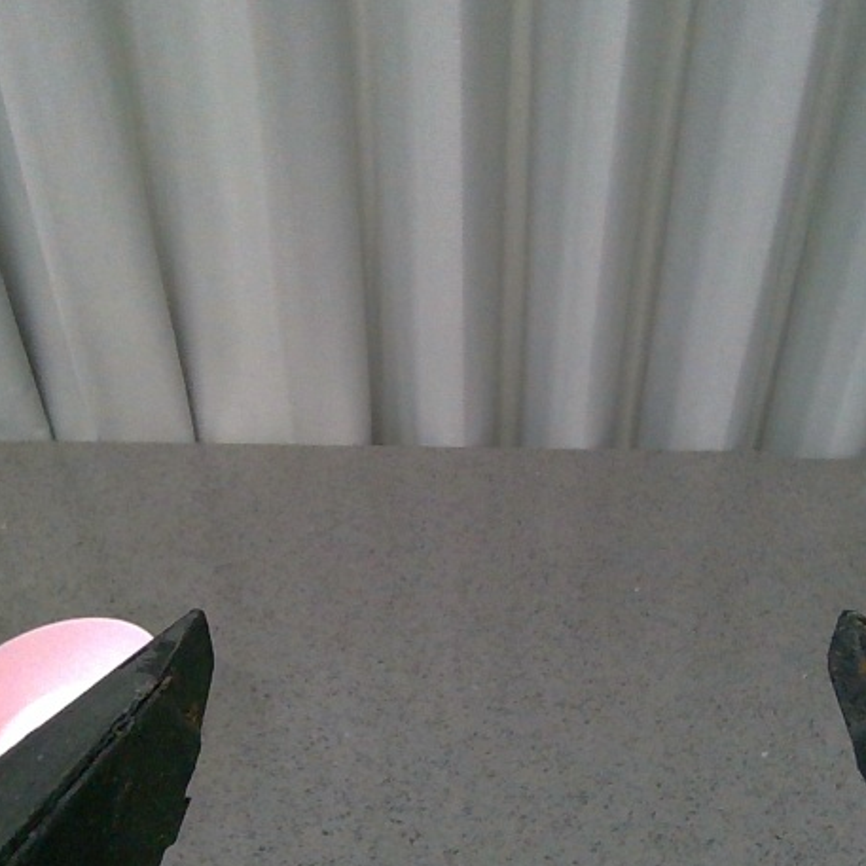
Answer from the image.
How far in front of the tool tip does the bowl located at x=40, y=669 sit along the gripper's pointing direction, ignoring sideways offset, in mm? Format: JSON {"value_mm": 248}
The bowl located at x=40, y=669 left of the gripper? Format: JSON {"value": true}
